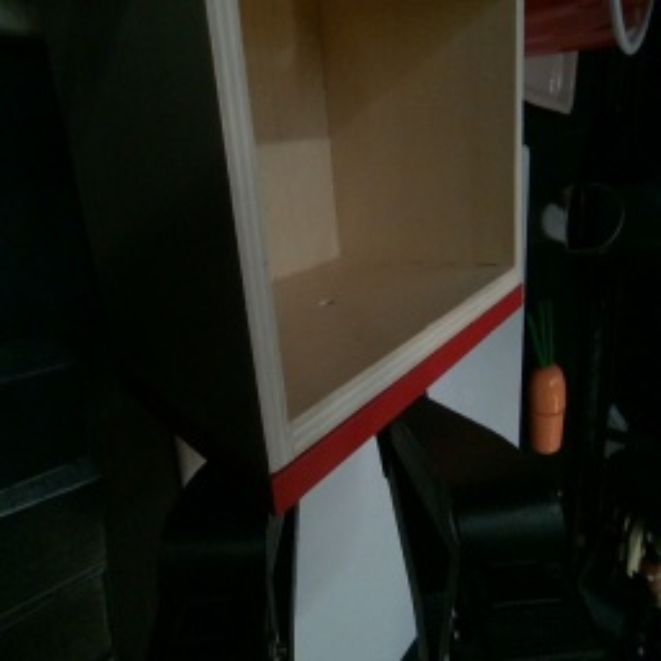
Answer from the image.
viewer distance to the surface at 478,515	2.8 inches.
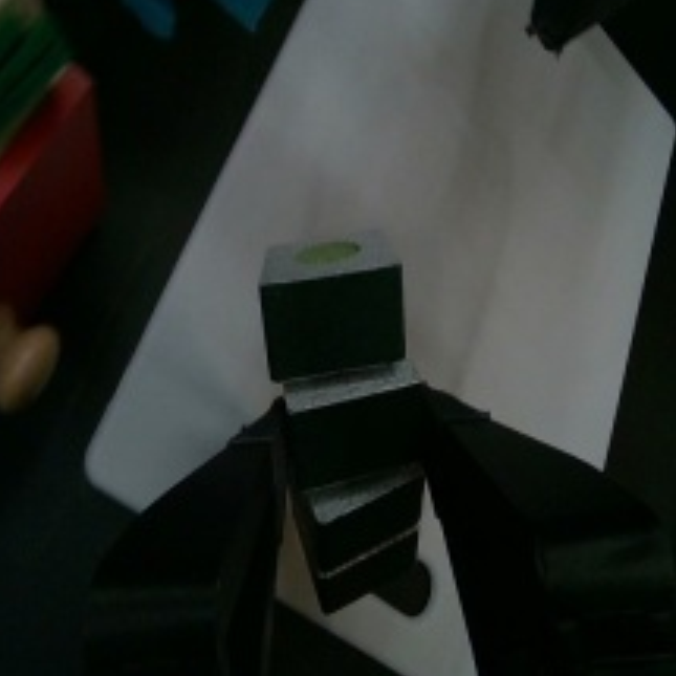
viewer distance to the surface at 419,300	11.3 inches.
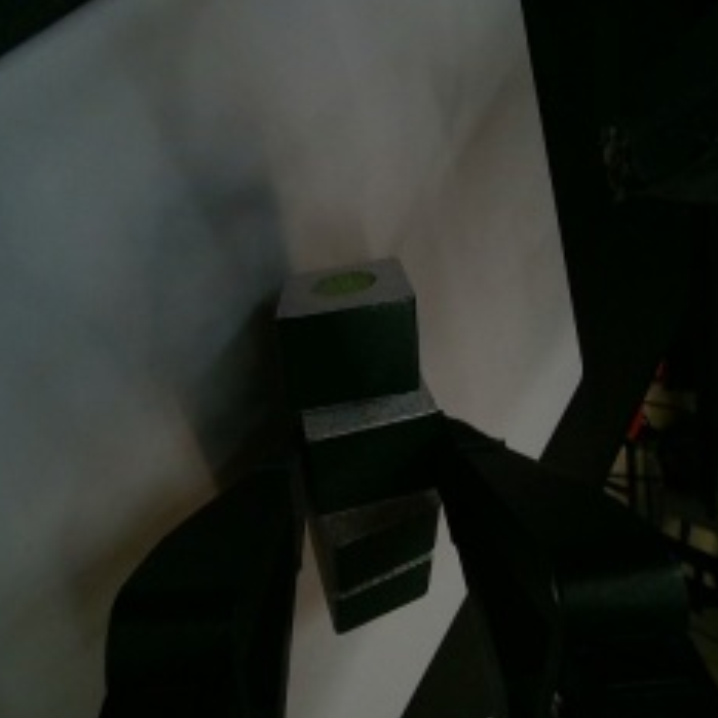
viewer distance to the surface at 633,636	2.8 inches.
